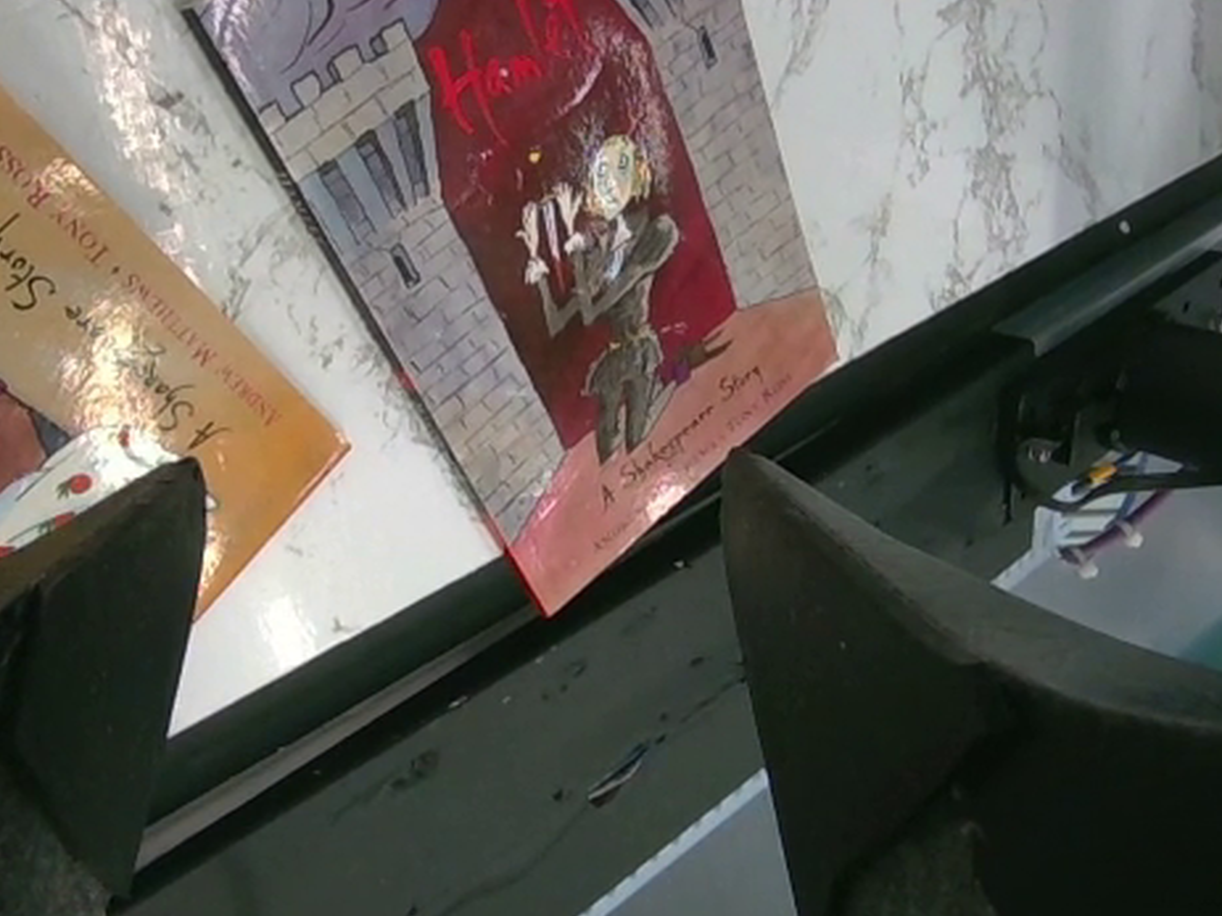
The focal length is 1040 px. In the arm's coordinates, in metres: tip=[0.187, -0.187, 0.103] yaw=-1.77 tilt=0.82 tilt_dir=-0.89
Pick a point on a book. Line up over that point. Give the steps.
Book: pixel (494, 80)
Where the gripper would land: (233, 345)
Error right in the picture: about 0.068 m
Error up in the picture: about 0.052 m
Picture right, in the arm's axes = (cos(yaw), sin(yaw)) = (cos(-1.77), sin(-1.77)) = (-0.198, -0.980)
Picture up, in the arm's axes = (-sin(yaw), cos(yaw)) = (0.980, -0.198)
Move = error right * picture right + error up * picture up = 0.068 * (-0.198, -0.980) + 0.052 * (0.980, -0.198) = (0.037, -0.077) m
Goal = tip + move = (0.187, -0.187) + (0.037, -0.077) = (0.224, -0.264) m
Length of the move = sqrt(0.037^2 + (-0.077)^2) = 0.085 m
Already lined up (within 0.02 m)? 0.085 >= 0.02, so no
